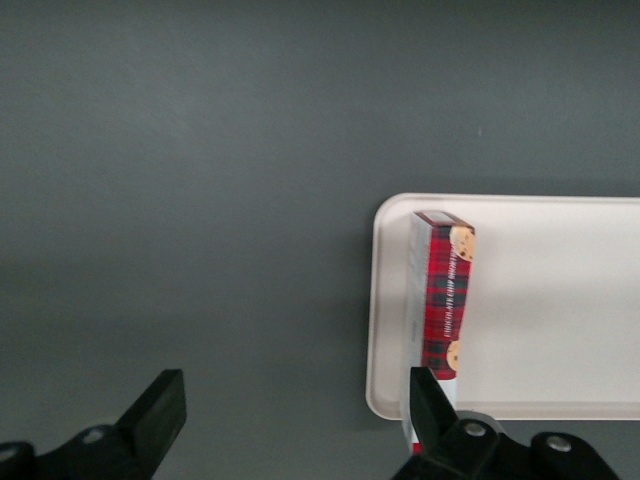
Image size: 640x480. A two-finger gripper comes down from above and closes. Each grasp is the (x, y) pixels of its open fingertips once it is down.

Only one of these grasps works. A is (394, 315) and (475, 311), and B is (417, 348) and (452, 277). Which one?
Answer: A

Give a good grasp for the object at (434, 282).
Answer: [[390, 303], [482, 291]]

